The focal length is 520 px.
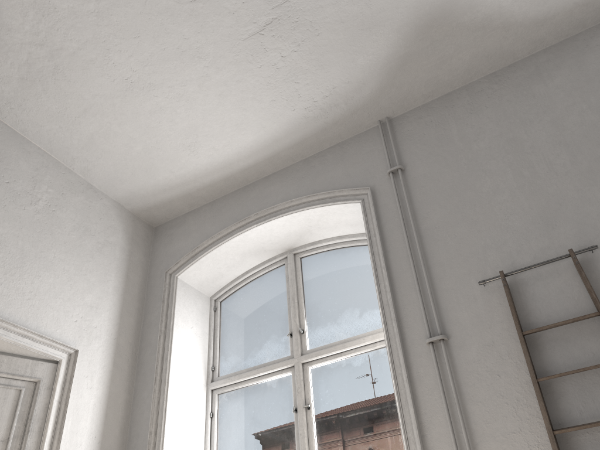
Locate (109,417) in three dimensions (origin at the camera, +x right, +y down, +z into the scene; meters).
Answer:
(-1.42, 1.40, 3.87)

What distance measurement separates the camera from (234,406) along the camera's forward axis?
13.9 feet

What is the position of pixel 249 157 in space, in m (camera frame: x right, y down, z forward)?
(-0.43, -0.62, 4.45)

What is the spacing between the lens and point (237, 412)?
418 cm

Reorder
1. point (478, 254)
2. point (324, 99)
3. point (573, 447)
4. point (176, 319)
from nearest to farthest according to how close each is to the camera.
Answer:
point (573, 447) < point (478, 254) < point (324, 99) < point (176, 319)

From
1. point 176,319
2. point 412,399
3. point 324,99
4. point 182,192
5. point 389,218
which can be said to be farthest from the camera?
point 182,192

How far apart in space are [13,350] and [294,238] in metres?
2.28

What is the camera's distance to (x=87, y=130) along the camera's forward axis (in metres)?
4.10

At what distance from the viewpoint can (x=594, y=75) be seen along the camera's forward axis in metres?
3.44

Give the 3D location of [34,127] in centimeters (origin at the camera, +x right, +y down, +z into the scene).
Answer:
(-206, -79, 403)

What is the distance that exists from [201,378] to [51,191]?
1.96 m

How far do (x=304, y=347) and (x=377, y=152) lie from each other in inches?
65.0

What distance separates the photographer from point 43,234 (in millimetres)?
3922

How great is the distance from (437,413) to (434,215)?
1298mm

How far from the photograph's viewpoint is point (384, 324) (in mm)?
3302

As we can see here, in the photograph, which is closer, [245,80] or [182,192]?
[245,80]

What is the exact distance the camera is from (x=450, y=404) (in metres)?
2.87

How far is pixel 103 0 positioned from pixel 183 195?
6.25 feet

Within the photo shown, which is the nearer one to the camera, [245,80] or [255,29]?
[255,29]

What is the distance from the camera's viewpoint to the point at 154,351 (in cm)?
427

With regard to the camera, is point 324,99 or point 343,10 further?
point 324,99

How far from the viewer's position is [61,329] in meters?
3.77

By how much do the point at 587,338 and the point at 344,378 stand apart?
1723 millimetres
